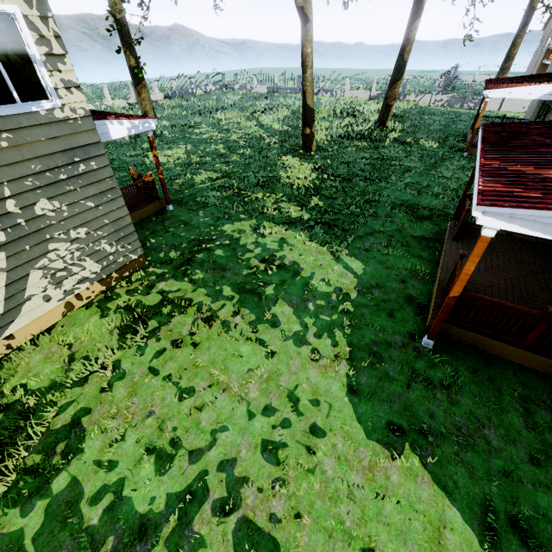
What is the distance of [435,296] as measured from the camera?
652 centimetres

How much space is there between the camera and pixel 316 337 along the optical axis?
6.07 m

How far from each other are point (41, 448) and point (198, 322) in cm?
328

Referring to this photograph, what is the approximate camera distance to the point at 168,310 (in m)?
6.75

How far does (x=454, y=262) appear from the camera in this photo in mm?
7465

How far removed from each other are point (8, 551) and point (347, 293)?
7083mm

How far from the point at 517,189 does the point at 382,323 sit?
3371mm

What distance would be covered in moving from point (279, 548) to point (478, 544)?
8.36 ft

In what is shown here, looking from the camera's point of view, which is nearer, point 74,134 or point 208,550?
point 208,550

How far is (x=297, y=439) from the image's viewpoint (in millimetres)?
4500

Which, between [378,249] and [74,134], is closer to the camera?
[74,134]

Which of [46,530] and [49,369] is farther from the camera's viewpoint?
[49,369]

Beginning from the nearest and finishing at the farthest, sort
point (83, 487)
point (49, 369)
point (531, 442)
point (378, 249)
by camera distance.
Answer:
point (83, 487) → point (531, 442) → point (49, 369) → point (378, 249)

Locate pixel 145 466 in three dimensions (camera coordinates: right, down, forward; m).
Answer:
(-1.99, 2.90, 4.21)

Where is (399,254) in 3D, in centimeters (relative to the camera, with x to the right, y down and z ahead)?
(377, -64, 841)

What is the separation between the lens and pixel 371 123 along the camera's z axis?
20578mm

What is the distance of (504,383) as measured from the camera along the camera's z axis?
205 inches

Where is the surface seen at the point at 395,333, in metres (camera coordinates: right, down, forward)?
(2.66, 1.28, 6.14)

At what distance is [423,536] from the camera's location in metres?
3.59

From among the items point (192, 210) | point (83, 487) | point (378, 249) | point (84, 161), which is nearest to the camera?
point (83, 487)

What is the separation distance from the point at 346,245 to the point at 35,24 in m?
8.26

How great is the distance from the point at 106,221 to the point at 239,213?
490 centimetres

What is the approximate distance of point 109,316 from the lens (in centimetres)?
661
